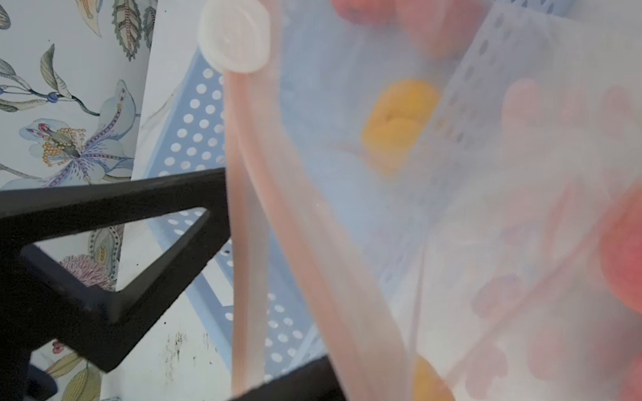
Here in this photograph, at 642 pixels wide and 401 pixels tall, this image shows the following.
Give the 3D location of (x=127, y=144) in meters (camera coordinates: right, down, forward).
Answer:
(-0.288, -0.080, 0.699)

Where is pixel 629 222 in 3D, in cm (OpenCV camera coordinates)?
(16.0, 1.1, 18.4)

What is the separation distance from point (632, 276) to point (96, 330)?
222 millimetres

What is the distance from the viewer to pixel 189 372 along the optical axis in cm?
47.5

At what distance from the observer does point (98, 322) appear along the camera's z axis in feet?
0.435

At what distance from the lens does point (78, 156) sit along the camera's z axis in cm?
65.6

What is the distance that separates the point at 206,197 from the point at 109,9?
662mm

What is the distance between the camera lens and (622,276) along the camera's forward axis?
0.179m

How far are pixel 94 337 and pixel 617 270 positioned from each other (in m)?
0.222

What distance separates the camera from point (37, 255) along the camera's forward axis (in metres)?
0.122

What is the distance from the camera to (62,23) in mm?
637

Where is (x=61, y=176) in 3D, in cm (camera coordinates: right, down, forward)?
(-35.0, -3.1, 64.6)

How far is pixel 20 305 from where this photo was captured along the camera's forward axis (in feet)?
0.403

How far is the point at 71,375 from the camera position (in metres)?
0.655

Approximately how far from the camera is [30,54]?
0.615 meters
